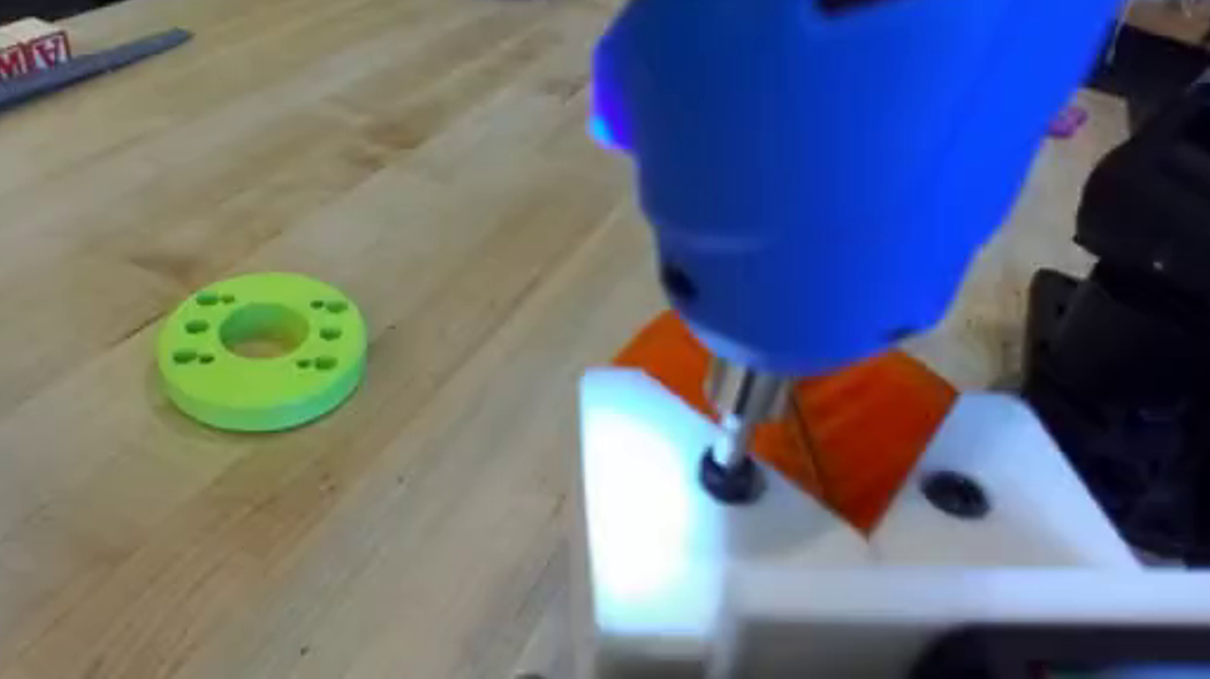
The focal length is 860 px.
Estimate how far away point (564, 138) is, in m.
0.609
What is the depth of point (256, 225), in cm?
47.8
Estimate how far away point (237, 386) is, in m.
0.355
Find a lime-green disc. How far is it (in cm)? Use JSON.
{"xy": [266, 334], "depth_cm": 40.1}
